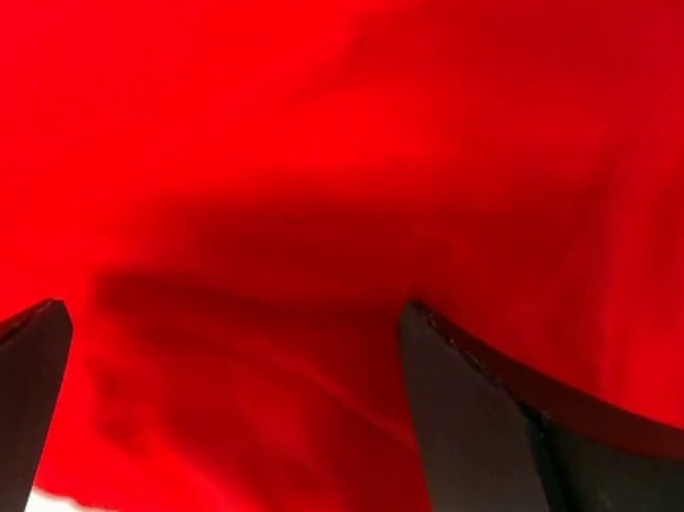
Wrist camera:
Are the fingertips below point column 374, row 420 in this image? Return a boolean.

false

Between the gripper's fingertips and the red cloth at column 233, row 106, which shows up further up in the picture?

the red cloth at column 233, row 106

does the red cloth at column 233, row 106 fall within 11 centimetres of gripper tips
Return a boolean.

true

